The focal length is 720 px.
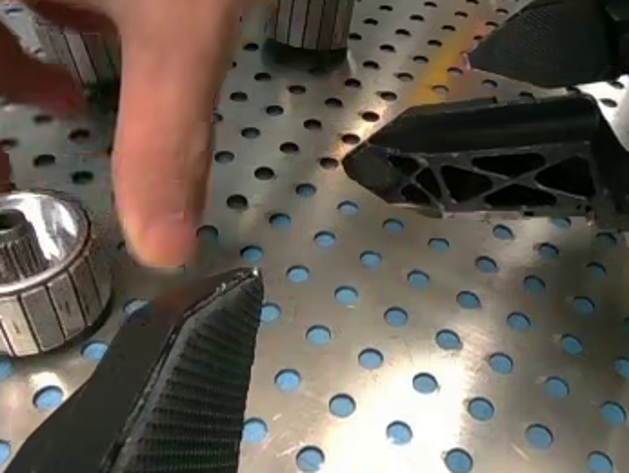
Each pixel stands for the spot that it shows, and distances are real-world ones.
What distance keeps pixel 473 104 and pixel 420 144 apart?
1.7cm

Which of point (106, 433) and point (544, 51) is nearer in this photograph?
point (106, 433)

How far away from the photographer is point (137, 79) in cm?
14.5

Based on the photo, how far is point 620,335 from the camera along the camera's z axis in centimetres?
19.4

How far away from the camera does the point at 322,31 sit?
0.261 m

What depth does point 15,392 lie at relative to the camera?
0.177 metres

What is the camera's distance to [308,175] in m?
0.229

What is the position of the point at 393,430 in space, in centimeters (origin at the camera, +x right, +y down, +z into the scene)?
(1.9, 4.7, 17.6)

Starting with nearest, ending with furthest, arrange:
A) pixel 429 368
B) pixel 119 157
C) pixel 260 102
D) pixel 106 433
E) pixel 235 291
pixel 106 433 → pixel 235 291 → pixel 119 157 → pixel 429 368 → pixel 260 102

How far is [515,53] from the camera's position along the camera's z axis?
0.674ft

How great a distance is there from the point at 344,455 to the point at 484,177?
72 mm

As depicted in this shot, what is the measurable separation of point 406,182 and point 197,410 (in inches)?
4.08

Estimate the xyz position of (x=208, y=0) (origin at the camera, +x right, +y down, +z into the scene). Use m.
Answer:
(-0.021, -0.047, 0.142)

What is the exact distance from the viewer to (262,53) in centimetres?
27.1

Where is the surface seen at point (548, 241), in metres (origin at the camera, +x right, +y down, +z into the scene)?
(0.072, 0.002, 0.215)

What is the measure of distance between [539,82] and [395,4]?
0.107m

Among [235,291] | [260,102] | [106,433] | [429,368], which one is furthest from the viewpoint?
[260,102]

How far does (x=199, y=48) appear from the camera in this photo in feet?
0.473

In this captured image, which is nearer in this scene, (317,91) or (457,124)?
(457,124)

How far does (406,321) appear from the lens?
19.7 centimetres

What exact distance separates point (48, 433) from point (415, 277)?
0.147 m

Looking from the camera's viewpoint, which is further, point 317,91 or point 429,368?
point 317,91
